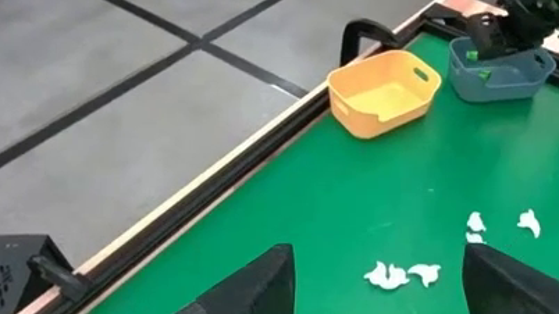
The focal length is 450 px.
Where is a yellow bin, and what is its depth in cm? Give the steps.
Pixel: (381, 88)
Edges: (332, 113), (432, 69)
Span in pixels = √((432 − 332)² + (113 − 69)²) = 109 px
Actual span ≈ 17.2 cm
Distance = focal length × actual span ÷ span in pixels = 450 × 17.2 ÷ 109 = 71.0 cm
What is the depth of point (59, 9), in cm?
251.4
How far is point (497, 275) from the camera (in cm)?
8.7
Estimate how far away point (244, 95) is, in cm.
214.0
